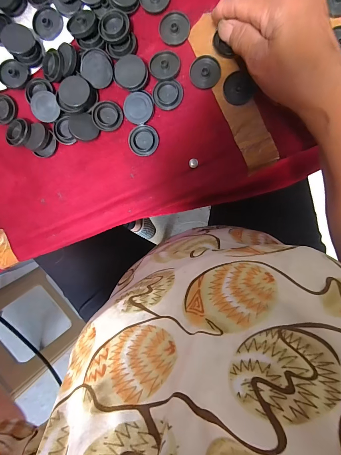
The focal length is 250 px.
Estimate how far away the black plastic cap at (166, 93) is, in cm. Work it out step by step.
Edges: (152, 95), (183, 95)
Physical span ≈ 3.4 cm
Span in the image = 183 - 152 = 31 px
Distance from the camera = focal length · physical span / span in the image = 250 · 3.4 / 31 = 27.4 cm
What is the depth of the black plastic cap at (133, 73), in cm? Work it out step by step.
Edges: (131, 54), (131, 91)
Physical span ≈ 3.9 cm
Span in the image = 91 - 54 = 37 px
Distance from the camera = focal length · physical span / span in the image = 250 · 3.9 / 37 = 26.4 cm
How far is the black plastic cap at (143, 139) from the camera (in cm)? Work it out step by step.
Edges: (143, 124), (143, 156)
Physical span ≈ 3.6 cm
Span in the image = 156 - 124 = 32 px
Distance from the camera = focal length · physical span / span in the image = 250 · 3.6 / 32 = 28.1 cm
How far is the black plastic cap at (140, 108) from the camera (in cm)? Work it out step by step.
Edges: (138, 91), (138, 125)
Physical span ≈ 3.7 cm
Span in the image = 125 - 91 = 34 px
Distance from the camera = focal length · physical span / span in the image = 250 · 3.7 / 34 = 27.2 cm
